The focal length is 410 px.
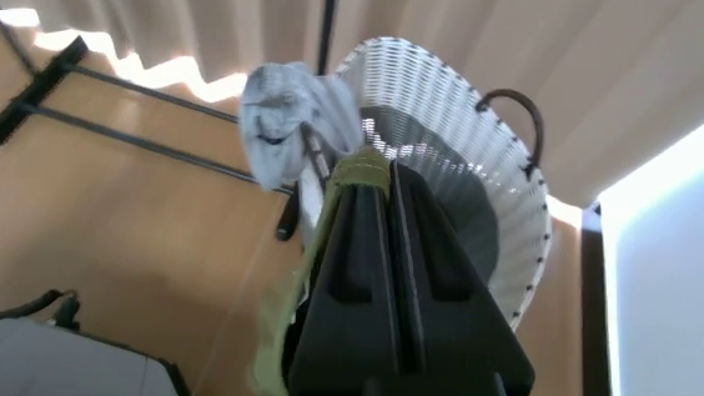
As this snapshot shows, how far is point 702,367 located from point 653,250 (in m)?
0.245

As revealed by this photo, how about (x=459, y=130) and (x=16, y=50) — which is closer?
(x=459, y=130)

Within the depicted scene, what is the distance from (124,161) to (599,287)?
121.8 centimetres

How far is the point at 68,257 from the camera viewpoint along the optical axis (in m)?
0.856

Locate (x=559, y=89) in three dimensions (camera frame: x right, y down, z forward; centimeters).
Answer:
(47.2, -24.7, 91.1)

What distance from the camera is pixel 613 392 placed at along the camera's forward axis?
92.5 centimetres

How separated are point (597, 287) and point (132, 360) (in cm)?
103.8

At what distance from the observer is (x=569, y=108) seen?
93.3cm

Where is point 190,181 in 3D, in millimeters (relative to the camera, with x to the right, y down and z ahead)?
(-388, -39, 977)

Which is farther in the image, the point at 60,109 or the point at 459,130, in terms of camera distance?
the point at 60,109

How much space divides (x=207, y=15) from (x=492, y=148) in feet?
2.372

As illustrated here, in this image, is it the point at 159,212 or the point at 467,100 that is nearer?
the point at 467,100

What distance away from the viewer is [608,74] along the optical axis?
83.6cm

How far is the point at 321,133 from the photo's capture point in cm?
55.0

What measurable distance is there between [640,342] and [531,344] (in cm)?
22.6

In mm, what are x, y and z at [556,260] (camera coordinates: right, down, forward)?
(550, 168, 1087)

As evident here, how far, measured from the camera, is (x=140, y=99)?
1.056m

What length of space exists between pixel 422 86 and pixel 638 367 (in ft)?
2.513

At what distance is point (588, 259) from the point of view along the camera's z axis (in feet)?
3.518

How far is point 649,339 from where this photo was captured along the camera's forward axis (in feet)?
2.821

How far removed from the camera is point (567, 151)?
1.034 m
